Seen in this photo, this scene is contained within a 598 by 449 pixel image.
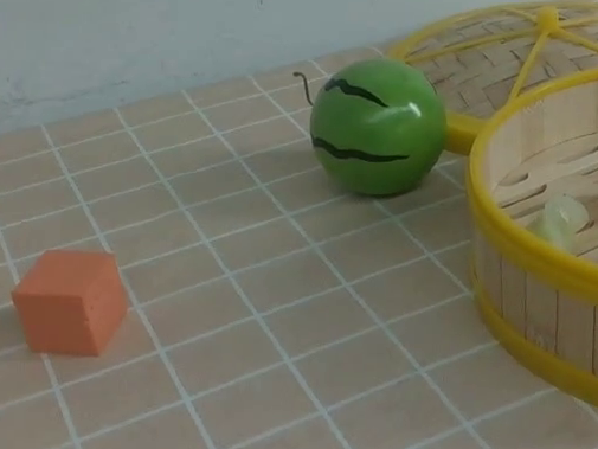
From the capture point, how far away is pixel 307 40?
781mm

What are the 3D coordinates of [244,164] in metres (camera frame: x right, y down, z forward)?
(-0.033, -0.037, 0.653)

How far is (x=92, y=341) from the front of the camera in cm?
50.3

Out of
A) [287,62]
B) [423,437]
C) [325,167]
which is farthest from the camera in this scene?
[287,62]

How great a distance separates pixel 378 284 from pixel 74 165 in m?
0.243

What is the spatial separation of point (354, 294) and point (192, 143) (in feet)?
0.664

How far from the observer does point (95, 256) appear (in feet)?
1.697

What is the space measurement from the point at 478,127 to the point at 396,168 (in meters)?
0.067

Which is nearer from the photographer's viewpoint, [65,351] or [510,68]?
[65,351]

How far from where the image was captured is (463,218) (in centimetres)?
57.3

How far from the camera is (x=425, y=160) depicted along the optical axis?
58.1 centimetres

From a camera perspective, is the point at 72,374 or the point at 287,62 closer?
the point at 72,374

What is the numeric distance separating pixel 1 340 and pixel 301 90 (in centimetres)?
29.2

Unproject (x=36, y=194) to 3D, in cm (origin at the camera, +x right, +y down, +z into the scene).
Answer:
(-15.6, -1.8, 65.1)

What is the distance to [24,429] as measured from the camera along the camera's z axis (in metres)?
0.473

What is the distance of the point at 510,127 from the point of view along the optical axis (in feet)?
1.719

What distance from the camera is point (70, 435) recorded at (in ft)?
1.525

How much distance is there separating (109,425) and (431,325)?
151 millimetres

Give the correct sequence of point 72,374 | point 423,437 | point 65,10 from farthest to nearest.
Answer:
1. point 65,10
2. point 72,374
3. point 423,437

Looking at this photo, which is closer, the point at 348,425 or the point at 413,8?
the point at 348,425

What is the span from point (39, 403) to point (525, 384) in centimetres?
21.3

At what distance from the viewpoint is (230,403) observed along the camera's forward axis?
0.470 m

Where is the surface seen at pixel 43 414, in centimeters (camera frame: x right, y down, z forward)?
(-11.0, 8.2, 47.9)
